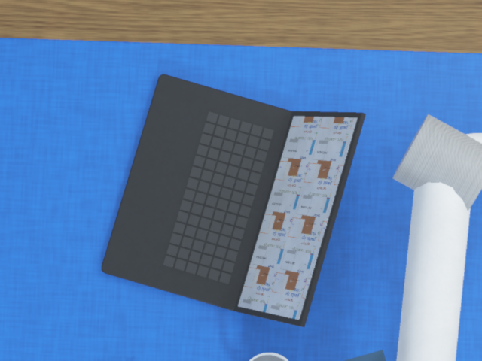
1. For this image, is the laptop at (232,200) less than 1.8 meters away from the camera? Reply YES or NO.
NO
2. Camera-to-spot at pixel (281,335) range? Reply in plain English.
The camera is 2.85 meters from the spot at pixel (281,335).
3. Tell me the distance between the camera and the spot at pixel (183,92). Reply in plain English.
It's about 2.88 meters away.
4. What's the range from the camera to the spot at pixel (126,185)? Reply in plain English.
I'd estimate 2.86 meters.
